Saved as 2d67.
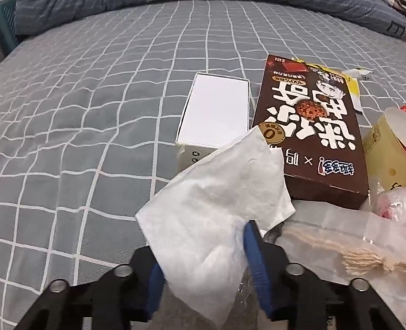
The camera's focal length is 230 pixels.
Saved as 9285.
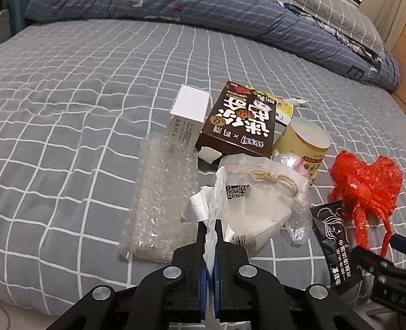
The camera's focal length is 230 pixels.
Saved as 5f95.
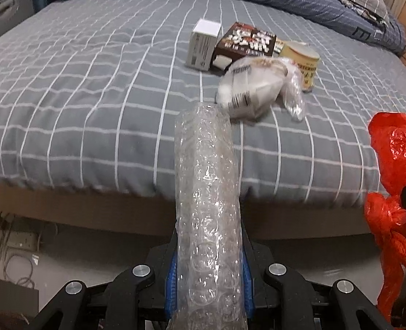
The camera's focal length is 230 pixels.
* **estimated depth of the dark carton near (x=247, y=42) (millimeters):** 339
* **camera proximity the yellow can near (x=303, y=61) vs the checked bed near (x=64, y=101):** checked bed
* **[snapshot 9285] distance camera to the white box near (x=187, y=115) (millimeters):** 245
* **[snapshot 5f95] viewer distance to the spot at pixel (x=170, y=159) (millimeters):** 247
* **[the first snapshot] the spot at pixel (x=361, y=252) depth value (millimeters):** 80
